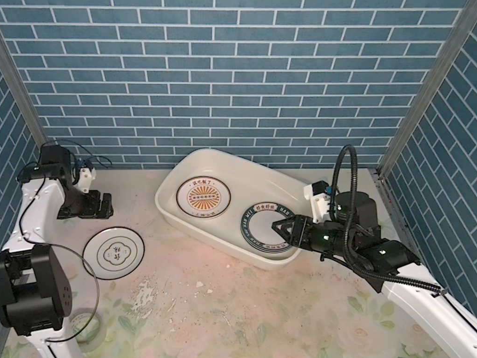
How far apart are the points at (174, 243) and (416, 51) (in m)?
0.87
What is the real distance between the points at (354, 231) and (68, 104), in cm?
90.4
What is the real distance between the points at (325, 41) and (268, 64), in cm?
15.7
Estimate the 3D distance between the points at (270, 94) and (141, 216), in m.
0.55
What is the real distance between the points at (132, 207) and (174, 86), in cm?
41.1
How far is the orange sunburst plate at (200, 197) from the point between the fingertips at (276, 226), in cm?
40.4
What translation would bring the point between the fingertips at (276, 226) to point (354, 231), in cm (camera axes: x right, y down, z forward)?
9.2, -0.7, -19.8
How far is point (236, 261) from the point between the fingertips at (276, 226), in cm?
25.5
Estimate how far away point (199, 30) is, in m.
0.88
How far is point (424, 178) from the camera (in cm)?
105.2
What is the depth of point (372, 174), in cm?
125.8
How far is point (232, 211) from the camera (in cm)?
111.3
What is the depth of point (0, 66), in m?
0.93
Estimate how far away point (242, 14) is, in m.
0.85
